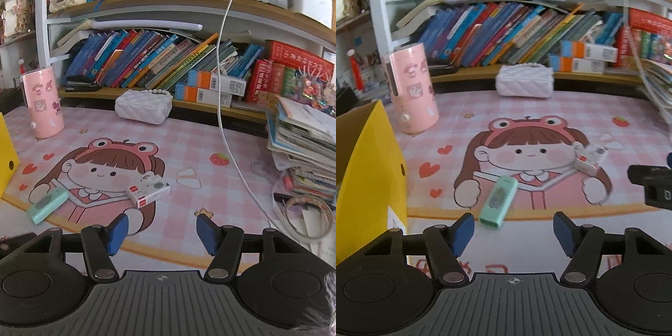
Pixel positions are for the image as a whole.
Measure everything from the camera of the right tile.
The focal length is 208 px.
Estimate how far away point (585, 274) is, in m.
0.06
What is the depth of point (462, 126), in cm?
36.6
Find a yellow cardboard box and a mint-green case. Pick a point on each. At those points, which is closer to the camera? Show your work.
Yellow cardboard box: at (373, 186), depth ≈ 15.2 cm
Mint-green case: at (498, 202), depth ≈ 21.7 cm
Compare the depths: 15.2 < 21.7
Closer: yellow cardboard box
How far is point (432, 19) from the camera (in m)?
0.44
